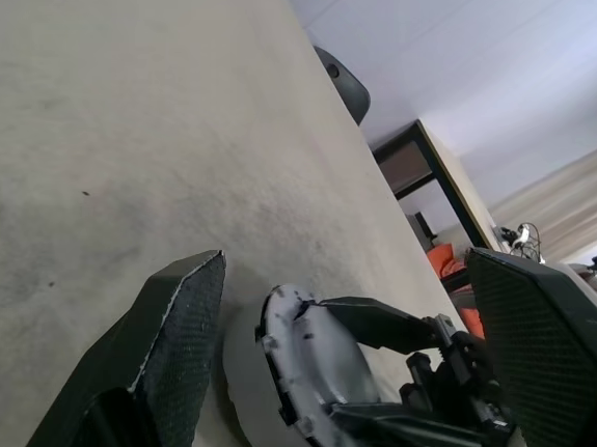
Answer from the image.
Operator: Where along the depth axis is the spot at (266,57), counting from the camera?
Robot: The depth is 445 mm.
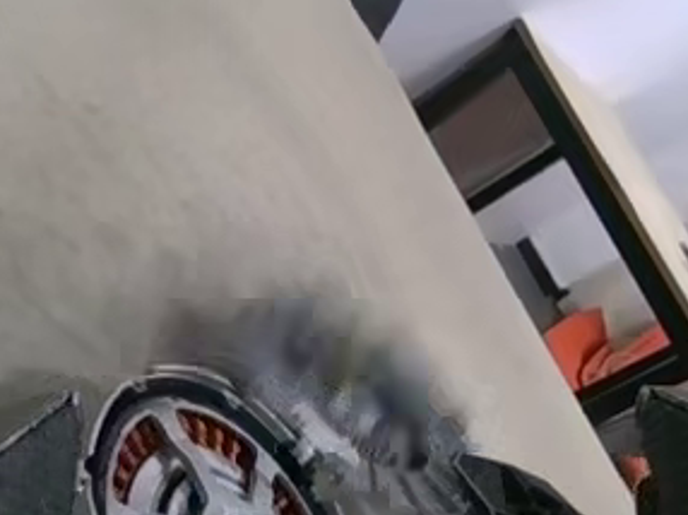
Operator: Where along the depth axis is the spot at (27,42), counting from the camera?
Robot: The depth is 263 mm.
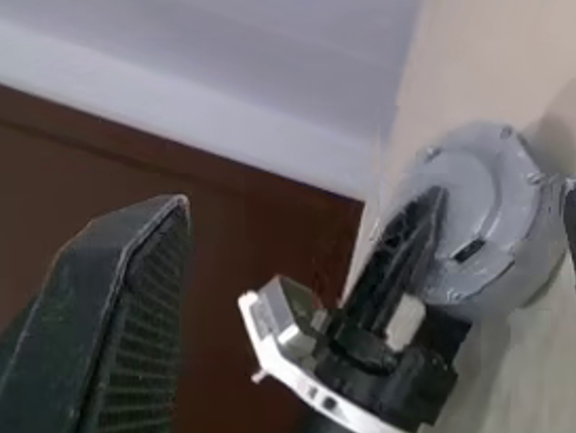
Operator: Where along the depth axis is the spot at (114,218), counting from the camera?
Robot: The depth is 91 mm.
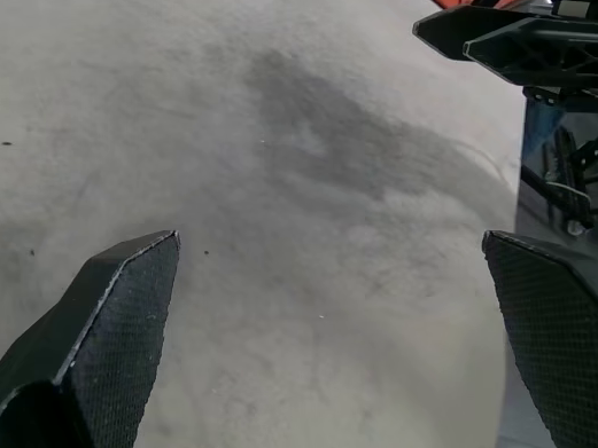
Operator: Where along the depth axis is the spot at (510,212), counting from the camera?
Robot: The depth is 290 mm.
